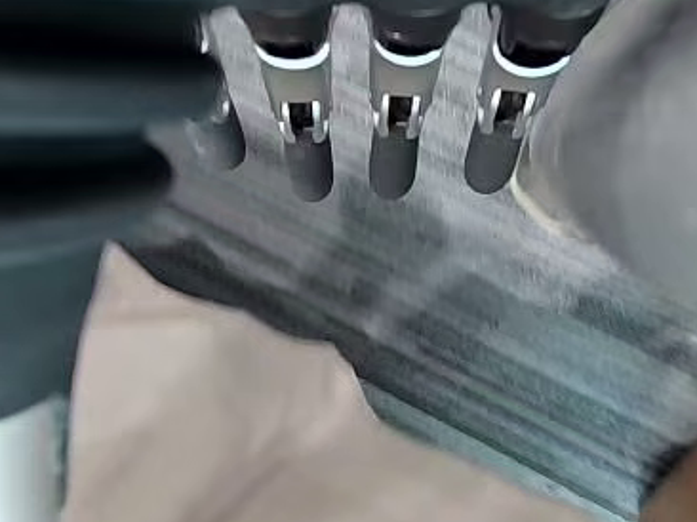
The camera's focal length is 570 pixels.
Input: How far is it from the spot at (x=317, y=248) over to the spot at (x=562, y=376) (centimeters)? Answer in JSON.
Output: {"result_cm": 27.8}
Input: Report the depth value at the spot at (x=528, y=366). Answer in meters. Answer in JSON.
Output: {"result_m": 0.565}
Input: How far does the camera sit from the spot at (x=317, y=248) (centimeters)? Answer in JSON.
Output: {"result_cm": 60.4}
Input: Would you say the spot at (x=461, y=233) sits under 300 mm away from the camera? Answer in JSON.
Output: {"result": false}
